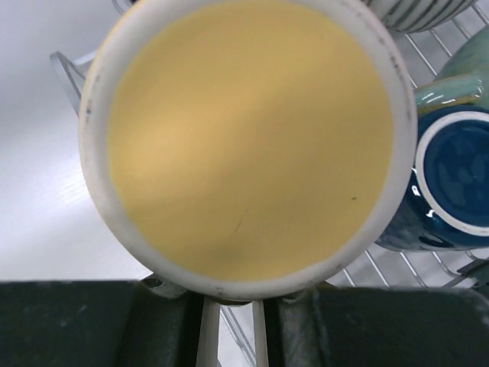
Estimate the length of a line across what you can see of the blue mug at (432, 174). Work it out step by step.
Physical span ≈ 8.2 cm
Opposite edges: (432, 112), (432, 250)
Span in the image = 250 - 112 = 138 px
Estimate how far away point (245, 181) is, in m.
0.07
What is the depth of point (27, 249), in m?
0.28
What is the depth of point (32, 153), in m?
0.30
